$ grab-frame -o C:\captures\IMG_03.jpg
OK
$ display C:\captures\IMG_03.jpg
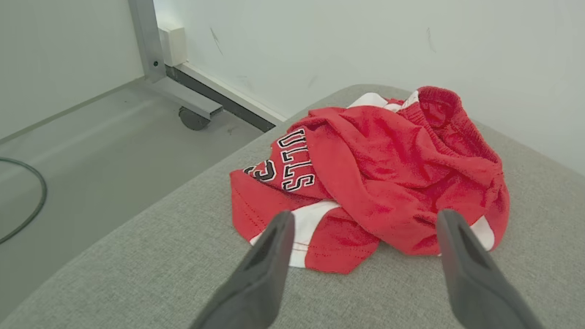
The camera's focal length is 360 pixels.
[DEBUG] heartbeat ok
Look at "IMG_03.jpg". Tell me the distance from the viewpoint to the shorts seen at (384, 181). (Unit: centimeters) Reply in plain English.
Looks like 25.7 cm.
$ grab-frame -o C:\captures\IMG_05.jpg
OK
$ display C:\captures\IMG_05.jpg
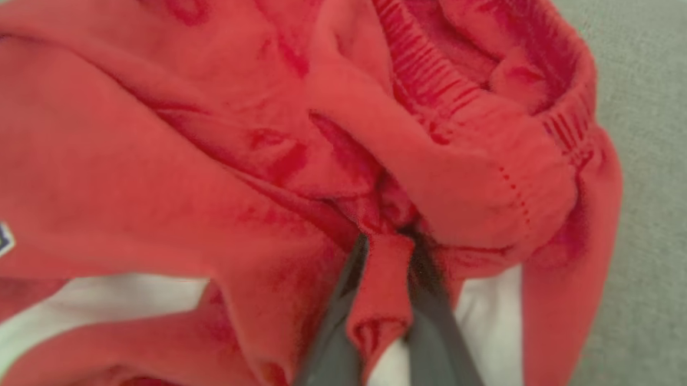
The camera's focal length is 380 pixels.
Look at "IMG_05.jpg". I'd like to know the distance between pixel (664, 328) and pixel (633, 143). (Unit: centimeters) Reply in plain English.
My estimate is 6.0 cm.
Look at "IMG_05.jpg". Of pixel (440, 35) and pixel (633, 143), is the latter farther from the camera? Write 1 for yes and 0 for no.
0
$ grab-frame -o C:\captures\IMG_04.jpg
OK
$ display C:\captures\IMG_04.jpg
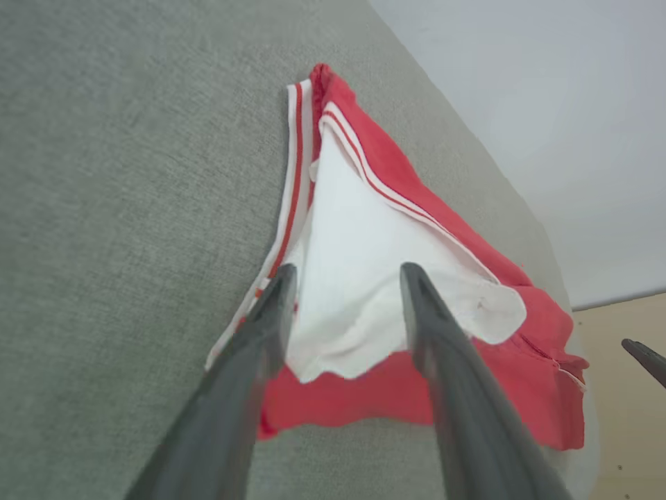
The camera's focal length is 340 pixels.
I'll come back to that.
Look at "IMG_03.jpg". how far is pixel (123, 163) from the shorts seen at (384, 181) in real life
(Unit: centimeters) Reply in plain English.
Looks like 68.6 cm.
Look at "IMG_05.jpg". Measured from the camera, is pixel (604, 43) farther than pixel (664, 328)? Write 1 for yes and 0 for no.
1
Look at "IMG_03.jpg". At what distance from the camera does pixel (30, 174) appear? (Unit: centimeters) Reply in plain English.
The camera is 75.6 cm from pixel (30, 174).
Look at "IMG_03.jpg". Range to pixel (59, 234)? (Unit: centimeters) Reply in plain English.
It's about 65.6 cm away.
